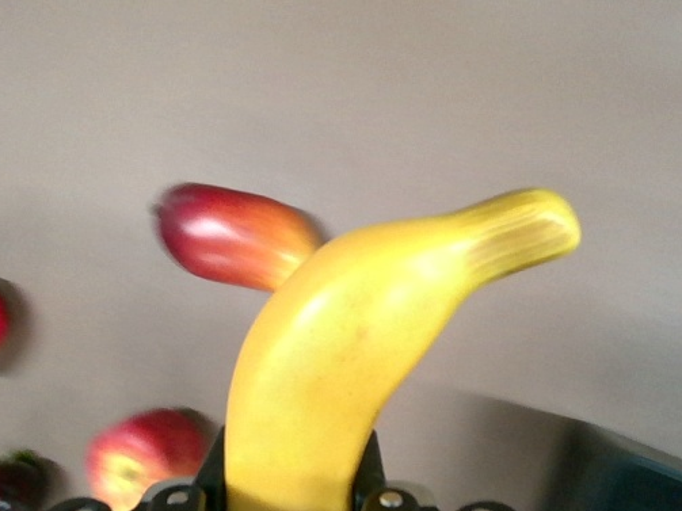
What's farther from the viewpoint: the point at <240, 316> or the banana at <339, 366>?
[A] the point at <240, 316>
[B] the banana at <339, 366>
A
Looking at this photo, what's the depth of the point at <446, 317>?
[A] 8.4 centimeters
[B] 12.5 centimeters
B
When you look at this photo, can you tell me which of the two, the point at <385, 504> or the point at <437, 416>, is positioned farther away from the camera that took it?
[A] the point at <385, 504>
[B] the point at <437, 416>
B
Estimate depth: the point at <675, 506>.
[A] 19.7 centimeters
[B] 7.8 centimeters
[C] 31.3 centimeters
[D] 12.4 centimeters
C
